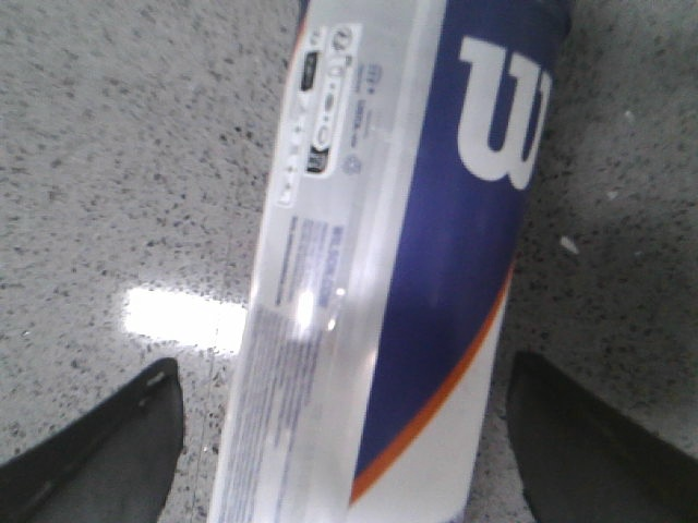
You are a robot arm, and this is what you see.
the can at (416,98) L/R ... right
axial distance tip to the can at (416,98) ... 0.023 m
the can at (416,98) above/below tool axis (wrist cam) ... 0.060 m up
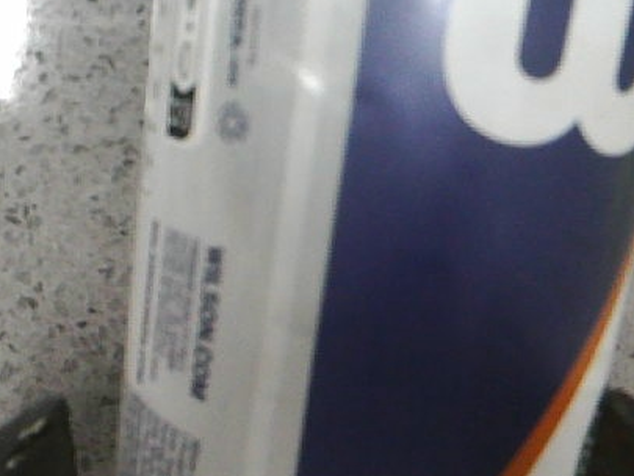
the can at (407,80) above/below tool axis (wrist cam) ... 0.059 m up
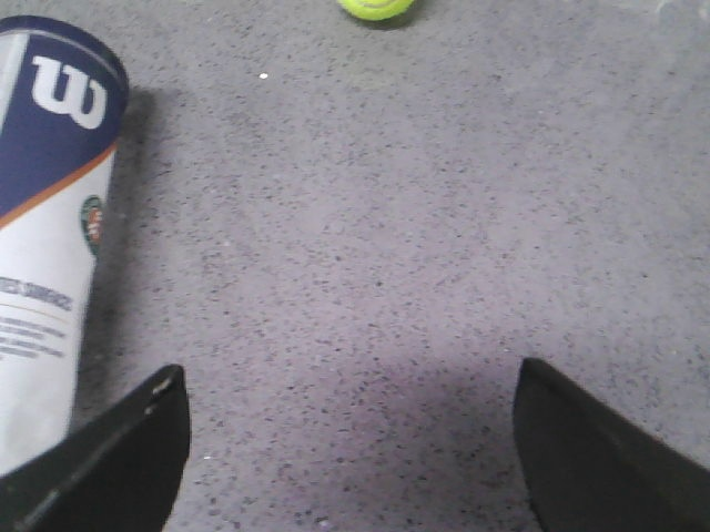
the can at (62,82) above/below tool axis (wrist cam) ... 0.055 m up
